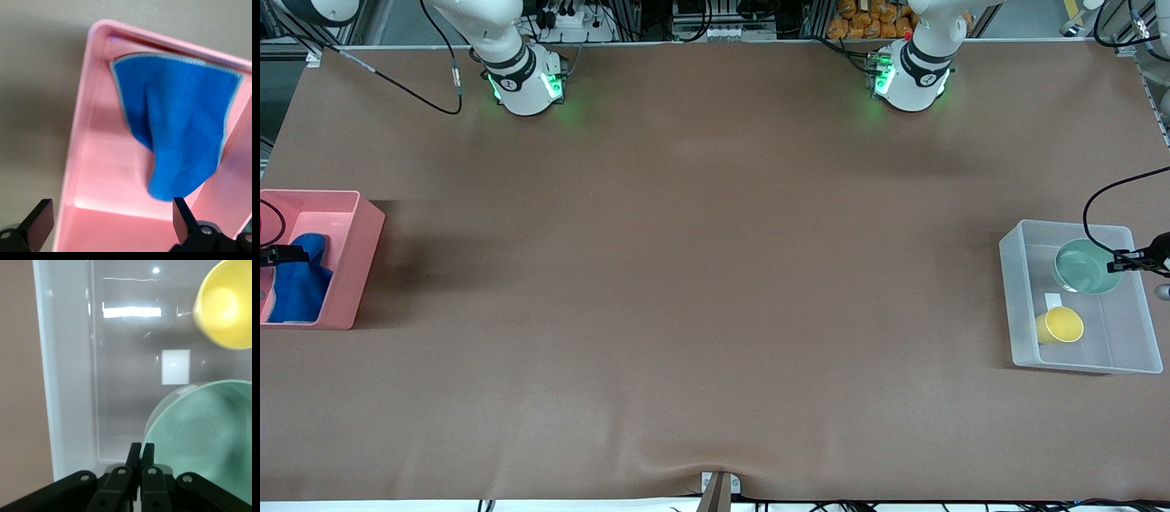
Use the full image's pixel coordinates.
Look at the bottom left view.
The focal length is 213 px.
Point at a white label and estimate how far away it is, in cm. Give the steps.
Position in the image: (175, 366)
Opposite edges: (175, 350), (175, 384)
Size in pixels = 384 − 350 = 34 px
Physical size ≈ 4.6 cm
Distance from the camera = focal length × physical size / size in pixels = 213 × 4.6 / 34 = 28.8 cm
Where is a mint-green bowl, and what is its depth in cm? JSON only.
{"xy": [230, 441], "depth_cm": 19.7}
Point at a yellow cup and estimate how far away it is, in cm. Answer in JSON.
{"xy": [241, 301], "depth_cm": 24.4}
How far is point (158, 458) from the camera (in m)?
0.191
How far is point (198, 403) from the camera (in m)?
0.188
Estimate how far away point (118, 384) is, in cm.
28.5
